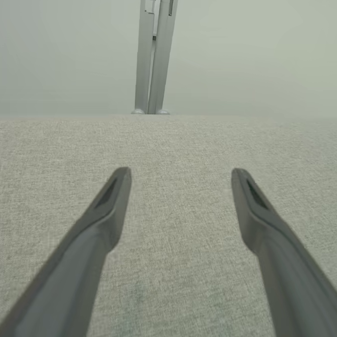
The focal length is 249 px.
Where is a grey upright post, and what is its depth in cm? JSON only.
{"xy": [160, 49], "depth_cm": 58.5}
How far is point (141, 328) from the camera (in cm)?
12.9
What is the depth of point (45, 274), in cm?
6.1
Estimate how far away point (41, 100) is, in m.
0.577
